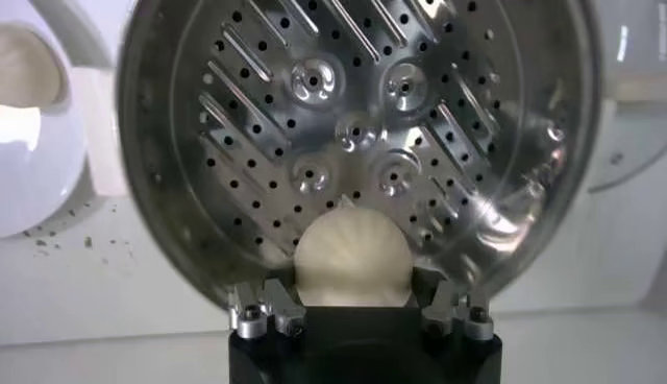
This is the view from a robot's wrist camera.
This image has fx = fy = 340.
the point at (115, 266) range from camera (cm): 45
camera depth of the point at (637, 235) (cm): 53
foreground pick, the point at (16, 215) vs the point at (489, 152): point at (489, 152)
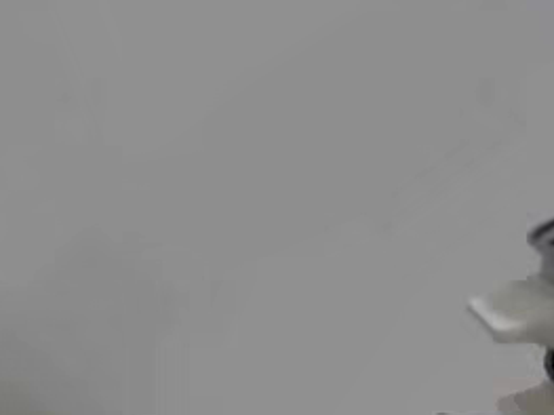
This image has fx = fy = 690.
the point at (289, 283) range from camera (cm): 67
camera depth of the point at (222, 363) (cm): 68
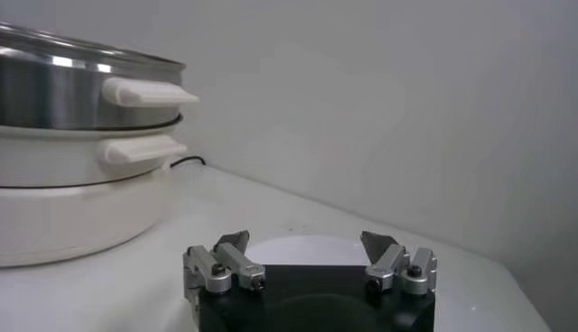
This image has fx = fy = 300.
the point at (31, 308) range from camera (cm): 26
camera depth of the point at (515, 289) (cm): 46
